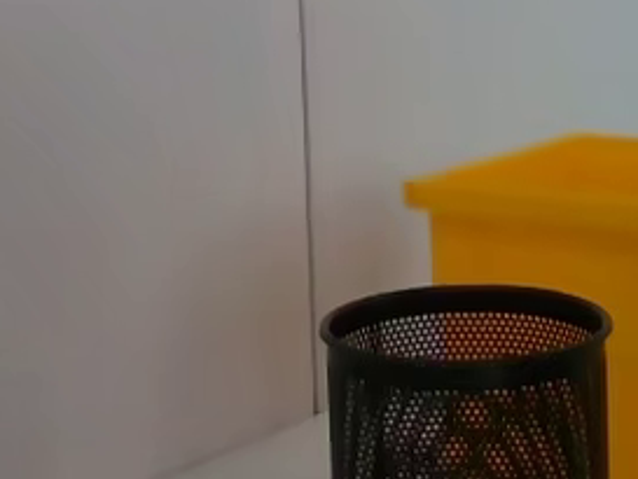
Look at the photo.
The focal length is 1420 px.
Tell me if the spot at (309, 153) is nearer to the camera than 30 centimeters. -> No.
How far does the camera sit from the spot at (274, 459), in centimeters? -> Approx. 59.0 centimeters.
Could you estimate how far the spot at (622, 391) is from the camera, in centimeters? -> Approx. 50.1 centimeters.
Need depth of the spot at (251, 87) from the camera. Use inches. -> Approx. 23.3 inches.
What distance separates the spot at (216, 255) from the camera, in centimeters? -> Approx. 58.6 centimeters.
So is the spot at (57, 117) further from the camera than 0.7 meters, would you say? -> No.
